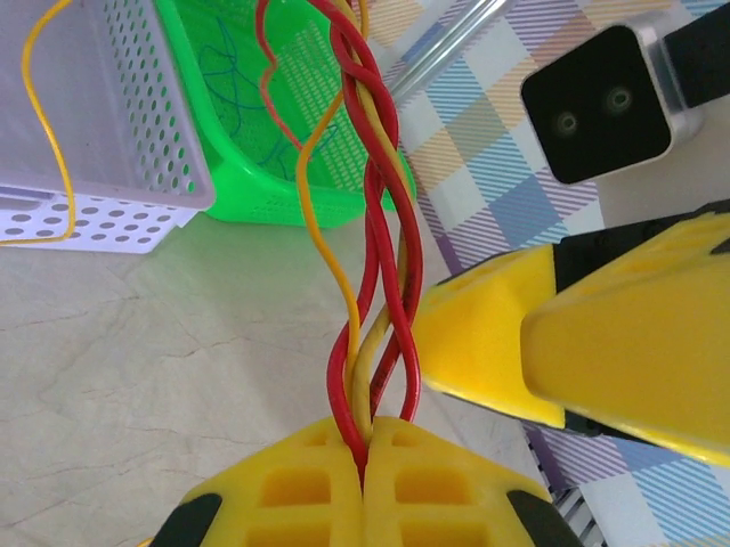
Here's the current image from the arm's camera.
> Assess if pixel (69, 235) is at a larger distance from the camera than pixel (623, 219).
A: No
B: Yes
B: Yes
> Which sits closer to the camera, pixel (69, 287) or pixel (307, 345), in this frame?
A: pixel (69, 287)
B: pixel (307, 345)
A: pixel (69, 287)
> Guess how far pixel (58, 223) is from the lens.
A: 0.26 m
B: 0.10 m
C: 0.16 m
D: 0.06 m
A: 0.26 m
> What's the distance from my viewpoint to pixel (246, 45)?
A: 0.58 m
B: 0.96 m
A: 0.58 m
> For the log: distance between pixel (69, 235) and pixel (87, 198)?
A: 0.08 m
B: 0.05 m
B: 0.05 m
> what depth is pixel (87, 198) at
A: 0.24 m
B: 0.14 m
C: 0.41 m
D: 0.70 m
A: 0.24 m
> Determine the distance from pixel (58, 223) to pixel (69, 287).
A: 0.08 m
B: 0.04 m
B: 0.04 m
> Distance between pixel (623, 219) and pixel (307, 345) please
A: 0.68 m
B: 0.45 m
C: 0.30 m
C: 0.30 m
